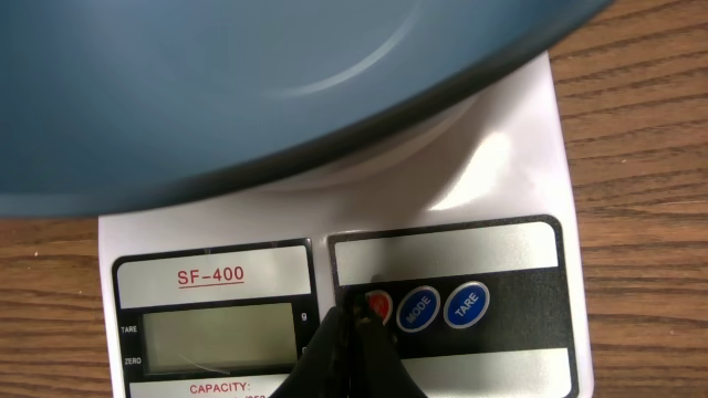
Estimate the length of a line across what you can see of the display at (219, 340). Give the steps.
True span ≈ 2.0 cm
Opposite edges: (217, 308), (222, 371)
Apparent span = √((222 − 217)² + (371 − 308)²) = 63 px
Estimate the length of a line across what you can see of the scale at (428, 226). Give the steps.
True span ≈ 15.0 cm
Opposite edges: (101, 273), (575, 224)
Apparent span = √((575 − 101)² + (273 − 224)²) = 477 px
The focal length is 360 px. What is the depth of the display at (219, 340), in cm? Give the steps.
Distance from the camera = focal length × true span ÷ apparent span = 360 × 2.0 ÷ 63 = 11.4 cm
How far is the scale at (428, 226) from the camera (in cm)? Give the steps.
Distance from the camera = focal length × true span ÷ apparent span = 360 × 15.0 ÷ 477 = 11.3 cm
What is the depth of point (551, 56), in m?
0.131
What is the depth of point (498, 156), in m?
0.107
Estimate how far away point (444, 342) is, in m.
0.107
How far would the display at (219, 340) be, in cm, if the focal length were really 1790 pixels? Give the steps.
Distance from the camera = focal length × true span ÷ apparent span = 1790 × 2.0 ÷ 63 = 56.8 cm
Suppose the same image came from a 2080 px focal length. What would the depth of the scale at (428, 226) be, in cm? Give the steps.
Distance from the camera = focal length × true span ÷ apparent span = 2080 × 15.0 ÷ 477 = 65.4 cm
